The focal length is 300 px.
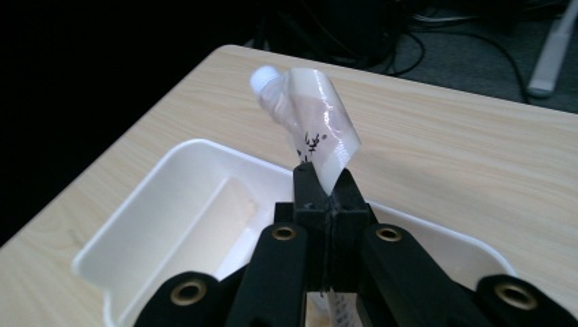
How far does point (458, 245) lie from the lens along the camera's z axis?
150 millimetres

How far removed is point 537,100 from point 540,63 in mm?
159

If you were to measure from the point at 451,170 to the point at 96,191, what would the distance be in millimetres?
395

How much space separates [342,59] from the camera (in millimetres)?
1303

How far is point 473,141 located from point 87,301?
15.50 inches

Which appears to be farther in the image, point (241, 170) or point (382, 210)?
point (241, 170)

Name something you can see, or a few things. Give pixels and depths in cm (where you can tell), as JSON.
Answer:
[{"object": "soft white pouch", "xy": [310, 130]}, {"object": "white tray", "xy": [138, 232], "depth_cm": 21.9}]

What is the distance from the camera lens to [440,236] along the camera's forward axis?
0.15 metres

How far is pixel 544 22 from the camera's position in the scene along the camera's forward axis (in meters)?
1.26

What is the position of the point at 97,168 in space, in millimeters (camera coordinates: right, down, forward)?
(-250, 6, 385)

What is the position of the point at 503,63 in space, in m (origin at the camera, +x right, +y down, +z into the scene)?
(0.875, -0.407, 1.196)

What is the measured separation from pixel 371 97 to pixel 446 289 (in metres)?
0.31

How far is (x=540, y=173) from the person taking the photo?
245 millimetres

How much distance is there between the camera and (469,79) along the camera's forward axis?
1.19m

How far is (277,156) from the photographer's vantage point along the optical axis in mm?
324

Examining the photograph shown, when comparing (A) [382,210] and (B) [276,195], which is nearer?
(A) [382,210]

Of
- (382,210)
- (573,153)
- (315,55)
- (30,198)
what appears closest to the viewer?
(382,210)

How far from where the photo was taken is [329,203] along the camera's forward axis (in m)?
0.08
